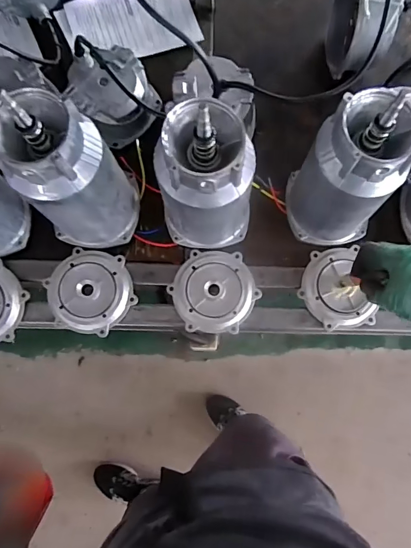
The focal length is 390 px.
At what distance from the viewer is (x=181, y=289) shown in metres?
0.602

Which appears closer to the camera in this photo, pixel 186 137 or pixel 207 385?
pixel 186 137

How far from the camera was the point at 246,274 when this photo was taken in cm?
59.9

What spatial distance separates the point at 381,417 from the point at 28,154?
137.0 centimetres

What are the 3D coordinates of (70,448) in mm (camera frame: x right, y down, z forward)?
(-459, 605, 1319)

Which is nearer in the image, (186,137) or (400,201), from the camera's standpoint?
(186,137)

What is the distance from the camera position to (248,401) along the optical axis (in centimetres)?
132.7

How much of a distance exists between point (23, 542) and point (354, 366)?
1.266 metres

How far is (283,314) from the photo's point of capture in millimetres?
600

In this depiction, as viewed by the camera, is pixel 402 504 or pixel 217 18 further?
pixel 402 504

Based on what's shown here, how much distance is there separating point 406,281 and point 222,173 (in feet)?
0.790

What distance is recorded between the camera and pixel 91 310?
59.9 cm

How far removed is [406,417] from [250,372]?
592mm

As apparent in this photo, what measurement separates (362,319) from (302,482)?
0.258 meters

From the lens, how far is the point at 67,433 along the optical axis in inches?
52.21

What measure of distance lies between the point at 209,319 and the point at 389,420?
1088mm

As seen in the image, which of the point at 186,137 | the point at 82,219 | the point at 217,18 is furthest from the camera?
the point at 217,18

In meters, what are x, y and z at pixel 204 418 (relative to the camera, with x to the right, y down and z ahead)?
(-0.001, 0.505, 1.304)

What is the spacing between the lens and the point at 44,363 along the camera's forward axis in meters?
1.434

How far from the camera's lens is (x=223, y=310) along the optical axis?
59.0 cm

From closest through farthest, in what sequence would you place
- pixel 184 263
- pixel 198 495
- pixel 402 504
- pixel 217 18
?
pixel 198 495 → pixel 184 263 → pixel 217 18 → pixel 402 504

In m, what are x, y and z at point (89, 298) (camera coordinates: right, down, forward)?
(-0.172, 0.041, 0.600)

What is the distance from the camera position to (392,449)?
1.286 metres
